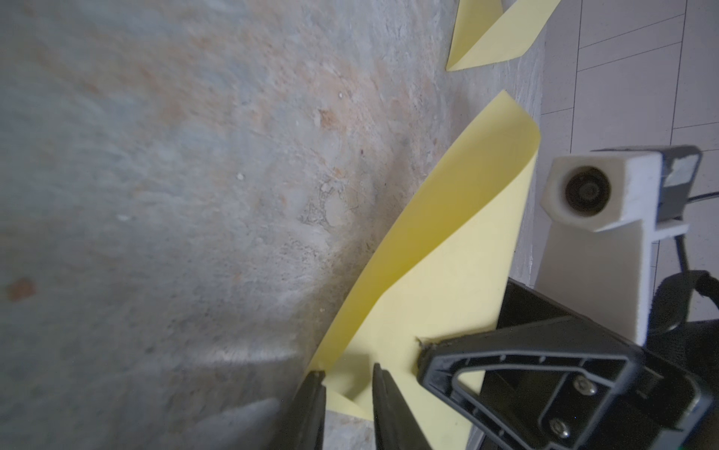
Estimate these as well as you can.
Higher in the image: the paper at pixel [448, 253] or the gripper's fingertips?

the paper at pixel [448, 253]

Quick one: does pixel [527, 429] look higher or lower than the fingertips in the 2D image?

lower

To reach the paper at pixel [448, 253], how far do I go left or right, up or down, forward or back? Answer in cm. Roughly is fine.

4 right, 4 up, 2 forward

